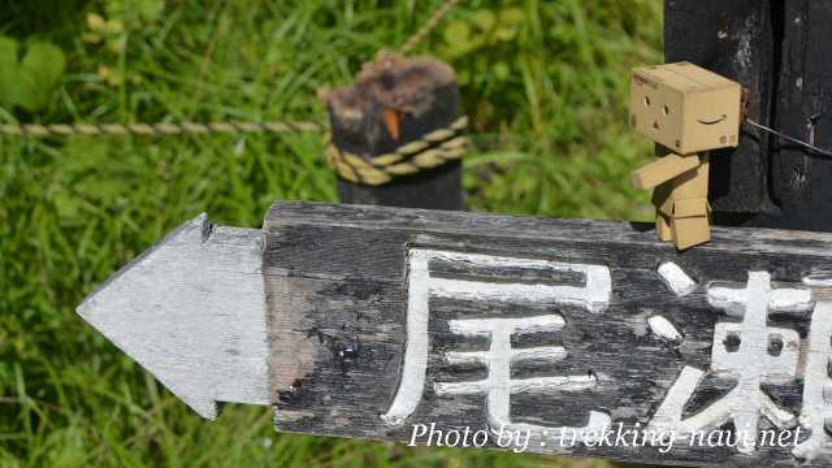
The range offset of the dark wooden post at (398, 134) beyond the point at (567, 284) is 1.5 feet.
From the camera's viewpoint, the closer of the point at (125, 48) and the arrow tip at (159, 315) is the arrow tip at (159, 315).
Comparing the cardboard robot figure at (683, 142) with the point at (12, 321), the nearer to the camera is the cardboard robot figure at (683, 142).
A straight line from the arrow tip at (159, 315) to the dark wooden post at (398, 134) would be 1.5 feet long.
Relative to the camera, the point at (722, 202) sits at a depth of 4.3 feet.
